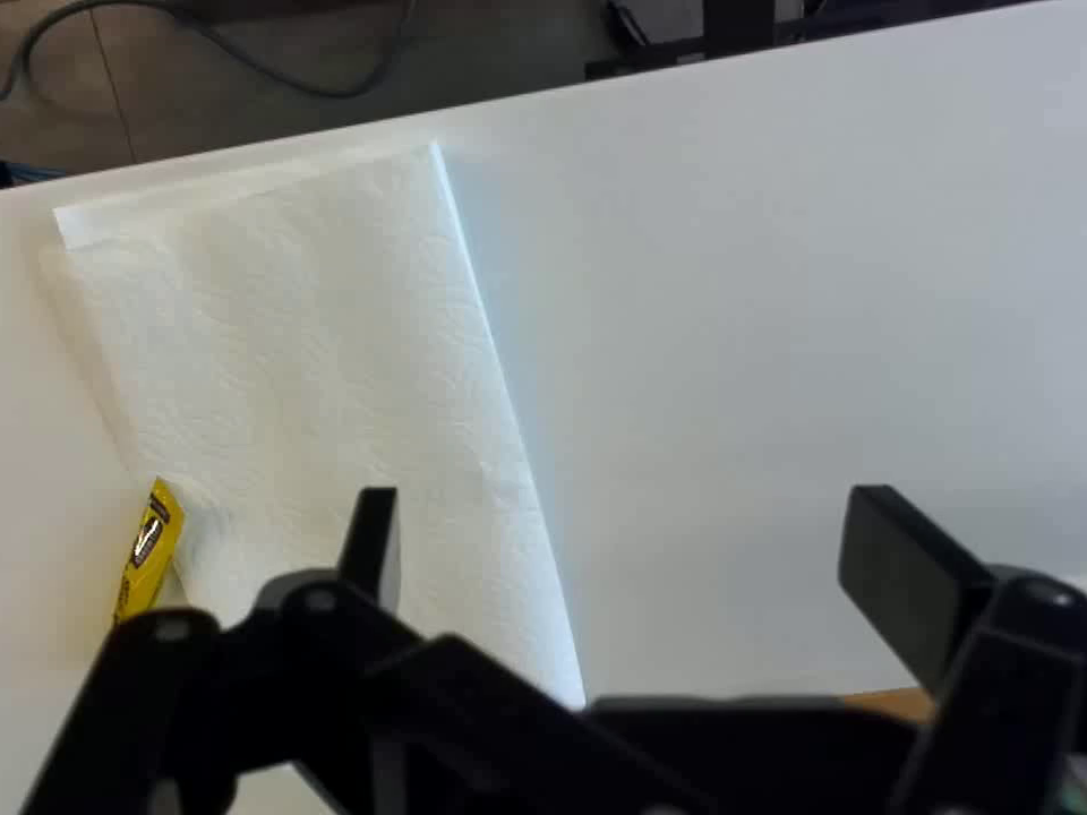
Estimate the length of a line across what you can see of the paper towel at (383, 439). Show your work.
Physical size: about 15.5 cm
Edges: (184, 496), (509, 403)
Size in pixels = sqrt((509 - 184)^2 + (496 - 403)^2) = 338 px
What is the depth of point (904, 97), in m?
0.318
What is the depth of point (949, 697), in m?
0.089
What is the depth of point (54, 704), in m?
0.425
